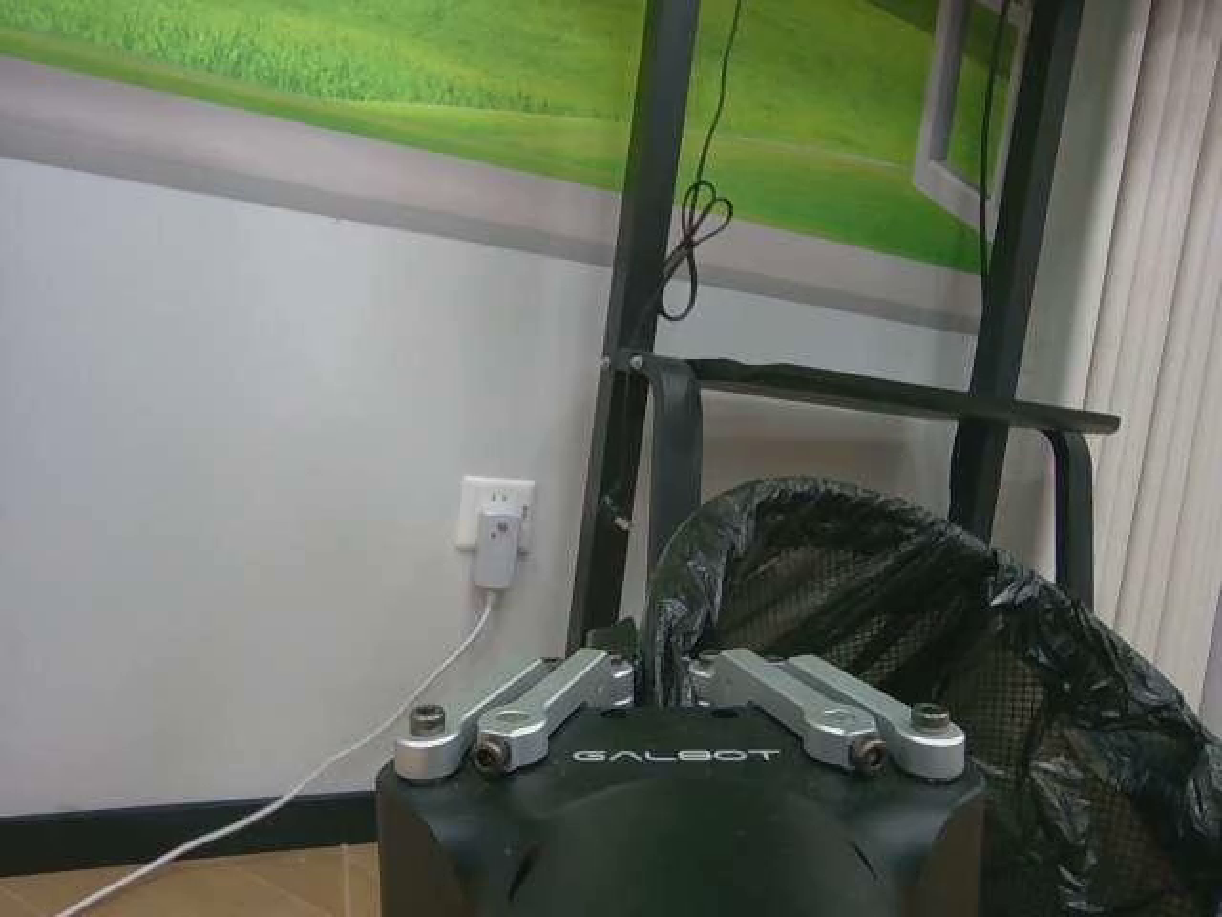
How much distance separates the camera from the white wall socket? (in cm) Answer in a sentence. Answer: Measured from the camera, the white wall socket is 85.5 centimetres away.
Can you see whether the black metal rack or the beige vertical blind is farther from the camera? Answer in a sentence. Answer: Of the black metal rack and the beige vertical blind, the one with the larger depth is the beige vertical blind.
